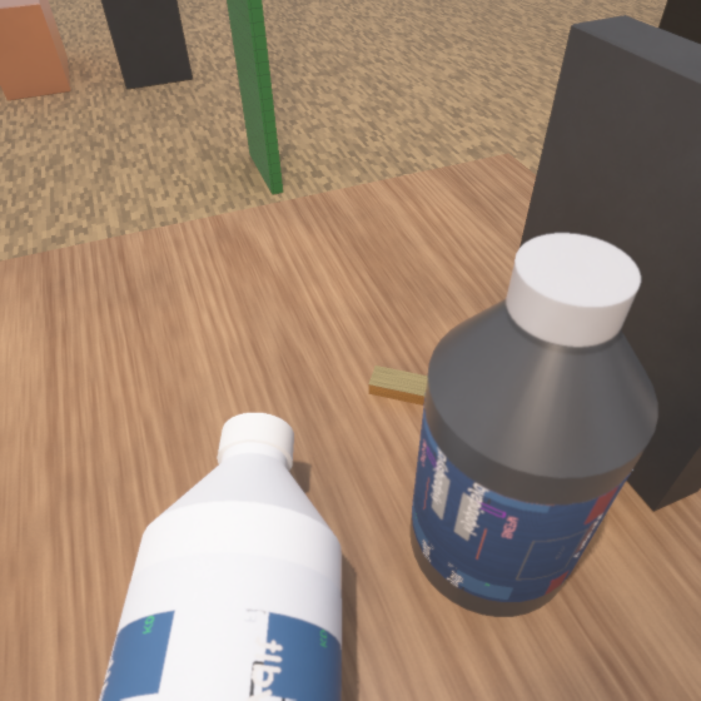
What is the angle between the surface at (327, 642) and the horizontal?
64°

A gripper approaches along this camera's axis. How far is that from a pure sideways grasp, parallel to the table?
45°

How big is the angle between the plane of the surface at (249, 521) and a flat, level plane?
12°

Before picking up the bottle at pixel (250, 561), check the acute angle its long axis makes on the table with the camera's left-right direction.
90°

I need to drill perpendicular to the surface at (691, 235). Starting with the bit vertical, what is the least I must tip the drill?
90°

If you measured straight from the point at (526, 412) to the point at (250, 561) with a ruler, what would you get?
8.9 cm

